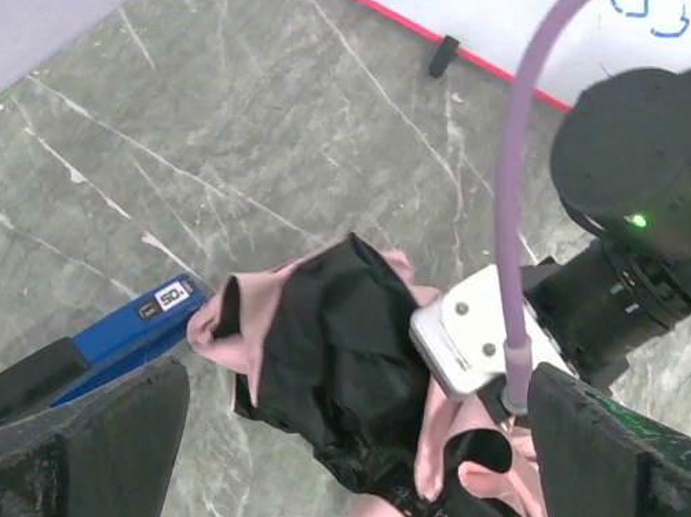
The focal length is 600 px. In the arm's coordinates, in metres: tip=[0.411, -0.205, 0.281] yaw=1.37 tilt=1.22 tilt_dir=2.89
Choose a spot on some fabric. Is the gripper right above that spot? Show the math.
Fabric: at (302, 326)
Where the gripper would land: (313, 453)
Gap right in the picture ≈ -0.013 m
Gap up in the picture ≈ 0.053 m
Picture right, in the arm's axes = (cos(yaw), sin(yaw)) = (cos(1.37), sin(1.37)) = (0.199, 0.980)
Picture up, in the arm's axes = (-sin(yaw), cos(yaw)) = (-0.980, 0.199)
Move = gap right · picture right + gap up · picture up = -0.013 · (0.199, 0.980) + 0.053 · (-0.980, 0.199) = (-0.055, -0.002) m
Target = tip + move = (0.411, -0.205) + (-0.055, -0.002) = (0.356, -0.207) m
Distance to move = √((-0.055)² + (-0.002)²) = 0.055 m
Lined up (within 0.02 m)? 0.055 ≥ 0.02, so no
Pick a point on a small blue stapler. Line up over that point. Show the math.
Small blue stapler: at (87, 359)
Where the gripper would land: (313, 453)
Gap right in the picture ≈ -0.139 m
Gap up in the picture ≈ 0.046 m
Picture right, in the arm's axes = (cos(yaw), sin(yaw)) = (cos(1.37), sin(1.37)) = (0.199, 0.980)
Picture up, in the arm's axes = (-sin(yaw), cos(yaw)) = (-0.980, 0.199)
Move = gap right · picture right + gap up · picture up = -0.139 · (0.199, 0.980) + 0.046 · (-0.980, 0.199) = (-0.073, -0.127) m
Target = tip + move = (0.411, -0.205) + (-0.073, -0.127) = (0.338, -0.332) m
Distance to move = √((-0.073)² + (-0.127)²) = 0.146 m
Lined up before moving (within 0.02 m)? 0.146 ≥ 0.02, so no
